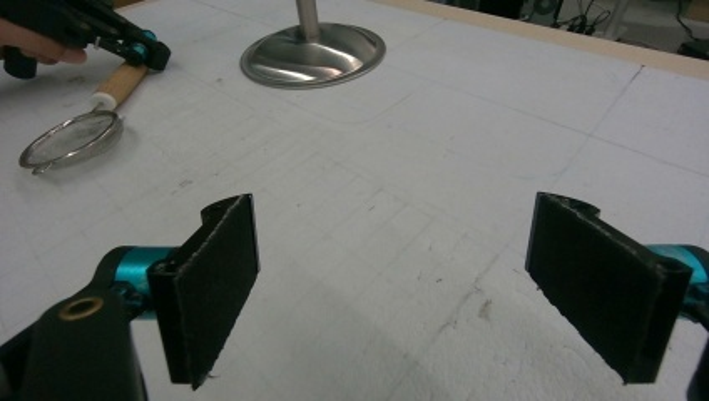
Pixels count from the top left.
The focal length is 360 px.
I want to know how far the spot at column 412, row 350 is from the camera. 15.6 centimetres
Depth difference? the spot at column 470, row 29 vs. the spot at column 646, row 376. 32.0 centimetres
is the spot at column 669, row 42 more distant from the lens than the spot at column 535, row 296 yes
